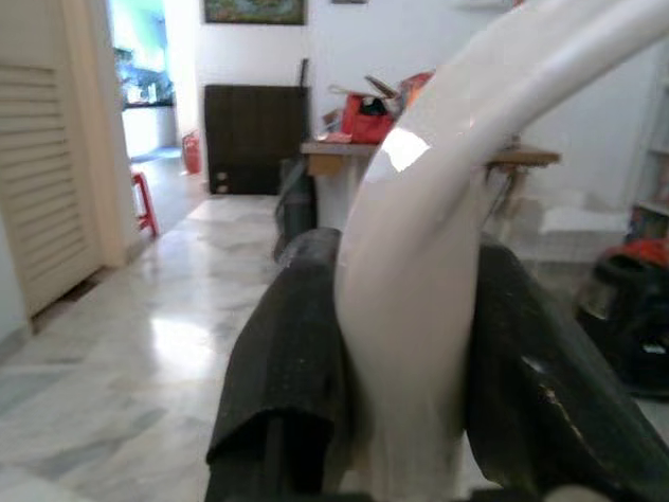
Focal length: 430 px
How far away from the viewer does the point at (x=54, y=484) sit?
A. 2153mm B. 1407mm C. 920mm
C
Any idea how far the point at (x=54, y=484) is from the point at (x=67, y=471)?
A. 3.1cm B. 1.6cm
A
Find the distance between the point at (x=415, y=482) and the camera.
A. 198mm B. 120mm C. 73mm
C
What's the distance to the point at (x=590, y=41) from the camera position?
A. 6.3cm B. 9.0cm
A
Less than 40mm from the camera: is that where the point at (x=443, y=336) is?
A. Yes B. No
B
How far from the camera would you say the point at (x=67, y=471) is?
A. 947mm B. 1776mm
A
